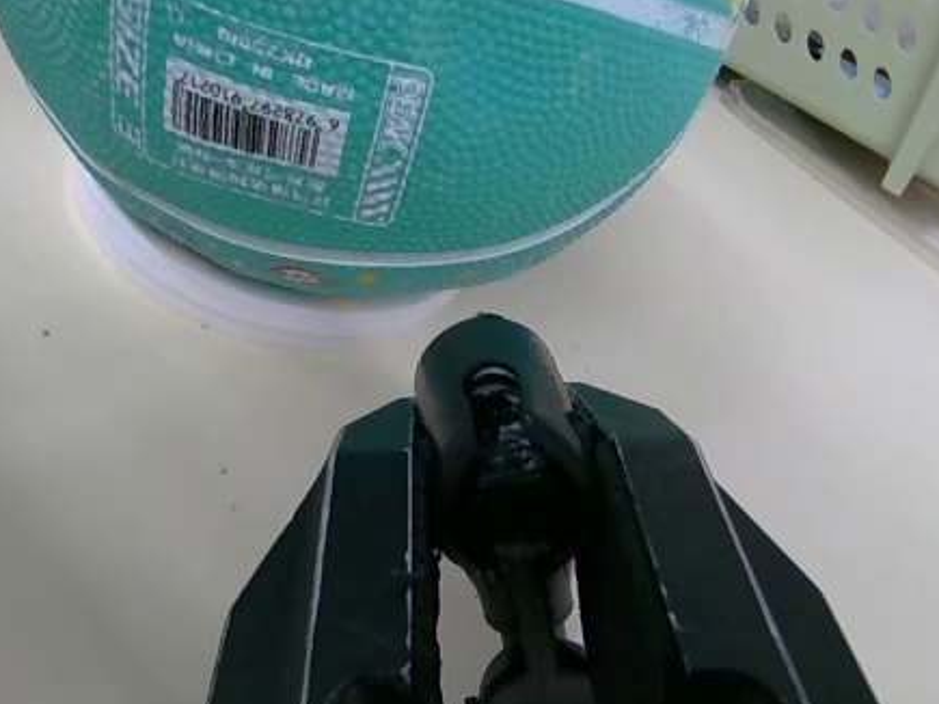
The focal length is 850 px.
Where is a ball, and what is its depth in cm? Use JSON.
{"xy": [372, 72], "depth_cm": 12.5}
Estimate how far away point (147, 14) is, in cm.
12.3
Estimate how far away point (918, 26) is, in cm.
39.2
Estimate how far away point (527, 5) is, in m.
0.124
